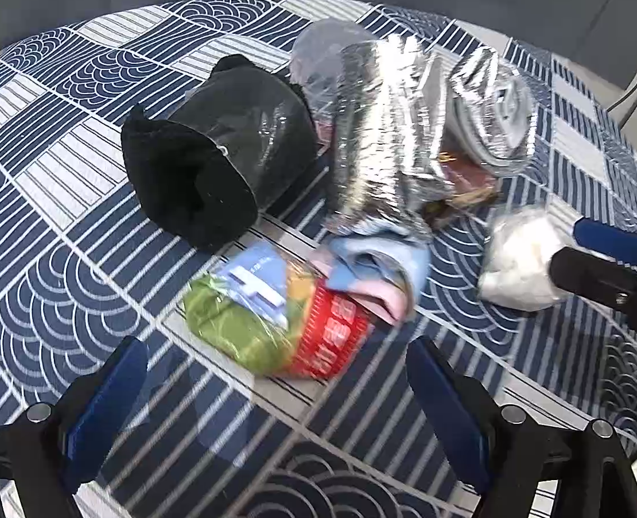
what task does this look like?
Picking up or sorting crumpled packaging
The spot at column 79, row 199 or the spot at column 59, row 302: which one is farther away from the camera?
That would be the spot at column 79, row 199.
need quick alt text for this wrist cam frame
Robot gripper jaws near a pile of crumpled wrappers and bags on a navy and white patterned cloth.
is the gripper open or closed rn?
The gripper is open, with its jaws spread apart.
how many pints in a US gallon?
8 pints
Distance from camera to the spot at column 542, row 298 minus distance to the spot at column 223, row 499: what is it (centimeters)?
By about 4.0 cm.
